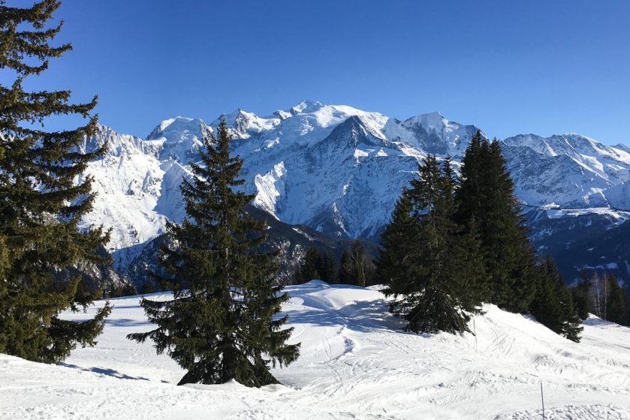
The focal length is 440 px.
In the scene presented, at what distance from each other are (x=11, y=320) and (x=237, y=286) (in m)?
5.98

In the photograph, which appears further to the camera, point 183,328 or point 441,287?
point 441,287

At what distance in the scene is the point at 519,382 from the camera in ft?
55.0

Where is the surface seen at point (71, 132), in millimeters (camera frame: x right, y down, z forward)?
(-6026, -1925, 10770)

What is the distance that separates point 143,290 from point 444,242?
203ft

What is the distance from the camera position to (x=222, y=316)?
13.4m

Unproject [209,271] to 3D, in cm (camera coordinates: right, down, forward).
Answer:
(-318, 188, 1322)

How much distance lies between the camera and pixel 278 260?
52.5 feet

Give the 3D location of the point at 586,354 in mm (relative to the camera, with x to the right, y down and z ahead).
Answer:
(14584, 7755, 23552)

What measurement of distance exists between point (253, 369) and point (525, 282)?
91.1 feet

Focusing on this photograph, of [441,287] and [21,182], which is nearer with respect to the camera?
[21,182]

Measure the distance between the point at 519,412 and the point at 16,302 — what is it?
14.2 metres

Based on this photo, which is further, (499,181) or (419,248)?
(499,181)

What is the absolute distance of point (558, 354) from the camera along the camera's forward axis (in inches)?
913

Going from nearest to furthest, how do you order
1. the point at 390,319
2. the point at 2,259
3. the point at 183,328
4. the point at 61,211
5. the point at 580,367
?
the point at 2,259 → the point at 61,211 → the point at 183,328 → the point at 580,367 → the point at 390,319

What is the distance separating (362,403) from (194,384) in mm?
5187

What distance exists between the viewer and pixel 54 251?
10.3 m

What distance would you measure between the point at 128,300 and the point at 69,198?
1097 inches

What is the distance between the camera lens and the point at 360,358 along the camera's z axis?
742 inches

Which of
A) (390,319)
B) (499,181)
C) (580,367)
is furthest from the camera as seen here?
(499,181)

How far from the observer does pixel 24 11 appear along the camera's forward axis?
10.6 metres

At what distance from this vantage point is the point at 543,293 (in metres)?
39.4

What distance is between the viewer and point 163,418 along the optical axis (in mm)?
8371
